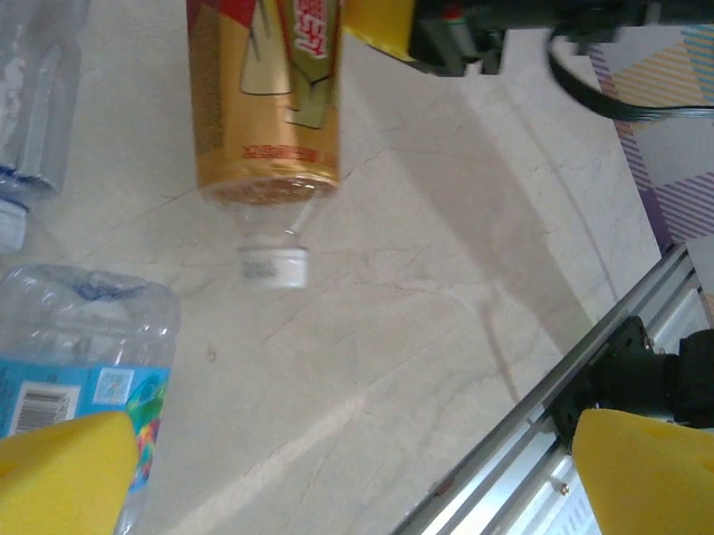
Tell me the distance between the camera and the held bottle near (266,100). 17.3 centimetres
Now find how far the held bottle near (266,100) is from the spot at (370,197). 16.6 centimetres
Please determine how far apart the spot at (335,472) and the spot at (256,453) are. 5.7 centimetres
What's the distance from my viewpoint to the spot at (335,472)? 28.0 centimetres
